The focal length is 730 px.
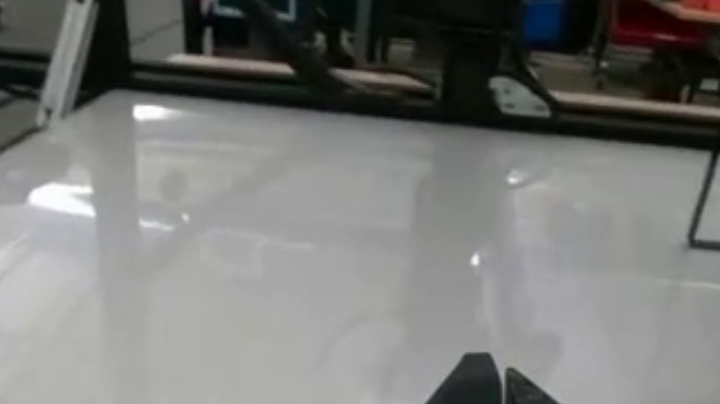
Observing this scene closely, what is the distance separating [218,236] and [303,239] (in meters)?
0.05

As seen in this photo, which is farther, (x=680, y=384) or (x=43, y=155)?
(x=43, y=155)

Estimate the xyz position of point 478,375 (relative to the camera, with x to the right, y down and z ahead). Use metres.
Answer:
(0.016, 0.023, 0.093)

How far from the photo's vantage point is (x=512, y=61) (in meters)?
0.72

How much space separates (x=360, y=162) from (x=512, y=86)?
0.21 m

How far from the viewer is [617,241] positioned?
50.0 centimetres

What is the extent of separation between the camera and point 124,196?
1.718ft

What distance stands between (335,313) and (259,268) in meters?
0.07

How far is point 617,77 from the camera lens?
3.41m

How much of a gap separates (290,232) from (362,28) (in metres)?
2.53

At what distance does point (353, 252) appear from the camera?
0.46m

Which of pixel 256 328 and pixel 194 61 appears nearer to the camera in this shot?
pixel 256 328

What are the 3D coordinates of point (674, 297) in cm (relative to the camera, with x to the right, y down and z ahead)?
(19.5, 5.9, 43.4)

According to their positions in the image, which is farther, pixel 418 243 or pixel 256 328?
pixel 418 243

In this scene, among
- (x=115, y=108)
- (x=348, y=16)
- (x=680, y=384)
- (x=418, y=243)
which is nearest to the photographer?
(x=680, y=384)

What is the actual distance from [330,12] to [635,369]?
2.67 metres

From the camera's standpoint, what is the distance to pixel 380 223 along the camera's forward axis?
1.658ft

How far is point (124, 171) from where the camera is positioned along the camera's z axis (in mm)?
562

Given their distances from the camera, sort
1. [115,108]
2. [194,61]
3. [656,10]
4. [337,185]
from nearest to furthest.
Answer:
[337,185], [115,108], [194,61], [656,10]

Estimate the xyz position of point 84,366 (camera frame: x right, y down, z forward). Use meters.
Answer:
(-0.128, 0.078, 0.346)

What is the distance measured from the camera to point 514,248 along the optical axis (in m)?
0.48

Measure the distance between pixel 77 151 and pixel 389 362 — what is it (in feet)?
1.16

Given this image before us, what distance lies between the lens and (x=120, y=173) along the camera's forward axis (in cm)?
56.1
